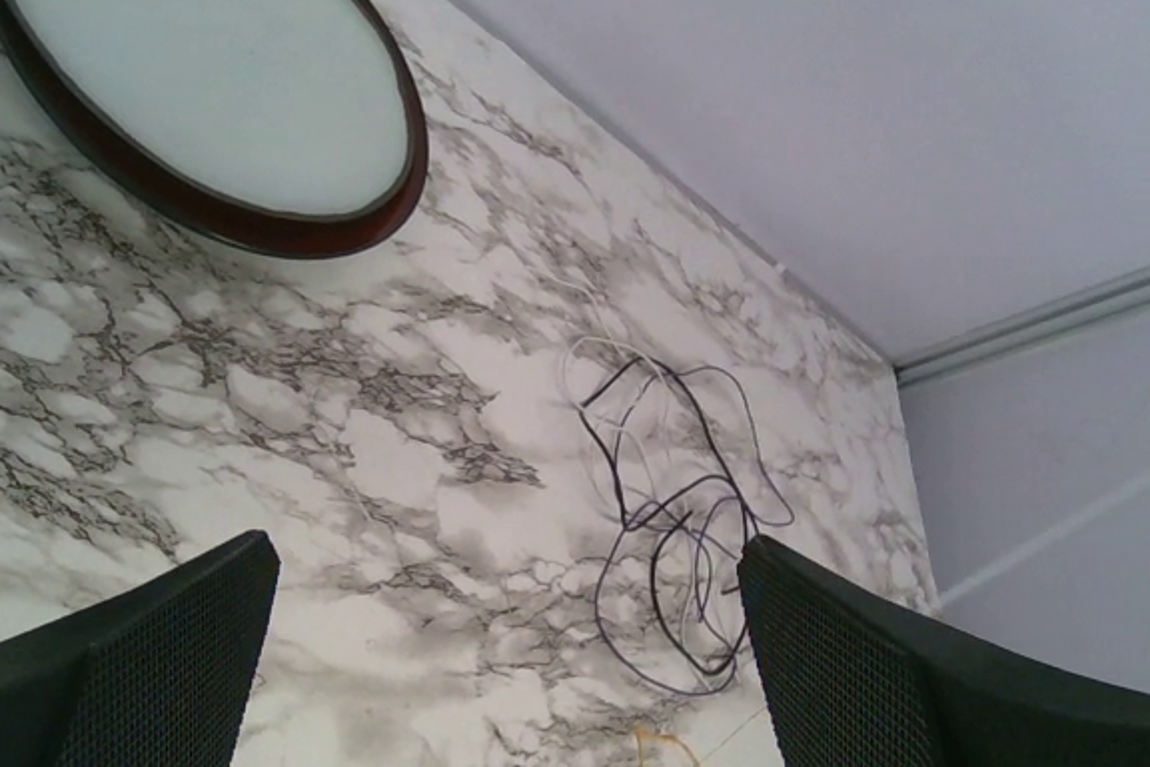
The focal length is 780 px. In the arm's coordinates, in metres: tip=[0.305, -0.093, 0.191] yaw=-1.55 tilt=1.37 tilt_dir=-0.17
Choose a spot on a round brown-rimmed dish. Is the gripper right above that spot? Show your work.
Round brown-rimmed dish: pixel (234, 222)
Where the gripper would land: (144, 656)
Gap right in the picture ≈ -0.005 m, ignoring height (the point only appears right of the landing spot because of the viewpoint)
Gap up in the picture ≈ 0.172 m
Picture right, in the arm's axes = (cos(yaw), sin(yaw)) = (cos(-1.55), sin(-1.55)) = (0.021, -1.000)
Picture up, in the arm's axes = (-sin(yaw), cos(yaw)) = (1.000, 0.021)
Move = gap right * picture right + gap up * picture up = -0.005 * (0.021, -1.000) + 0.172 * (1.000, 0.021) = (0.172, 0.009) m
Target = tip + move = (0.305, -0.093) + (0.172, 0.009) = (0.477, -0.084) m
Length of the move = sqrt(0.172^2 + 0.009^2) = 0.172 m
Lined up (within 0.02 m)? 0.172 >= 0.02, so no
